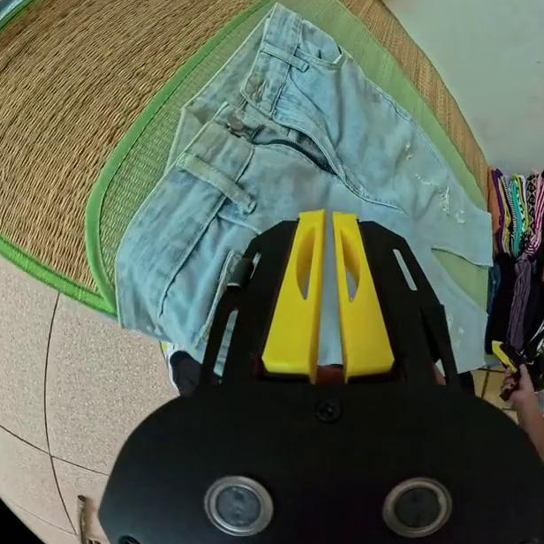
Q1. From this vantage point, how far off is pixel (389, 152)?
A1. 18.7 inches

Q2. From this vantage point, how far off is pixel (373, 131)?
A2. 17.3 inches

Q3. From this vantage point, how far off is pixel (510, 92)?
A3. 22.4 inches

